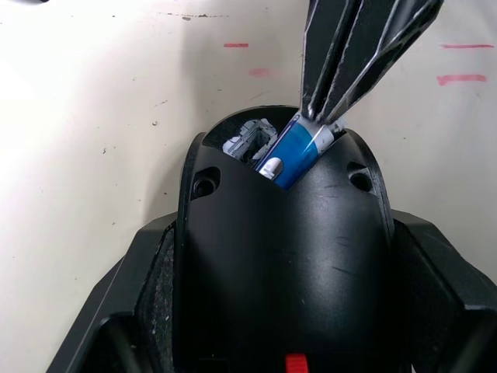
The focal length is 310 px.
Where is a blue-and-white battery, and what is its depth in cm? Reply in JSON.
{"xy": [304, 140], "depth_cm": 8.3}
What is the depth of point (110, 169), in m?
0.122
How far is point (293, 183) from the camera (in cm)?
8.1
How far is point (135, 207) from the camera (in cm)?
11.4
